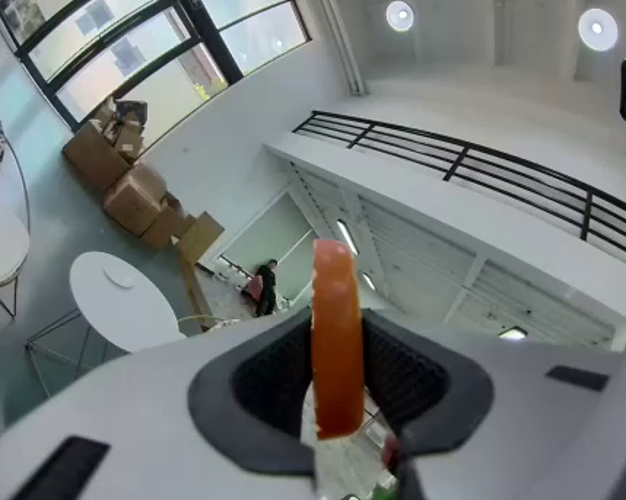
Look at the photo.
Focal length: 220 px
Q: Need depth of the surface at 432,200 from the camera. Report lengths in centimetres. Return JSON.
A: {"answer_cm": 189.1}
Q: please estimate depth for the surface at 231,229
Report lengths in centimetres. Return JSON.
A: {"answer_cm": 445.3}
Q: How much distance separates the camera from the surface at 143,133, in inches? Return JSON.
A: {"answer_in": 106.6}
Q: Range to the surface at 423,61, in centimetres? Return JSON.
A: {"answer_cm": 317.0}
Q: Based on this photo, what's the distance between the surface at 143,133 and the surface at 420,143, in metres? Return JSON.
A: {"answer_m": 4.194}
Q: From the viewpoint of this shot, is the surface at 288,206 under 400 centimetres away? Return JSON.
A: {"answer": false}
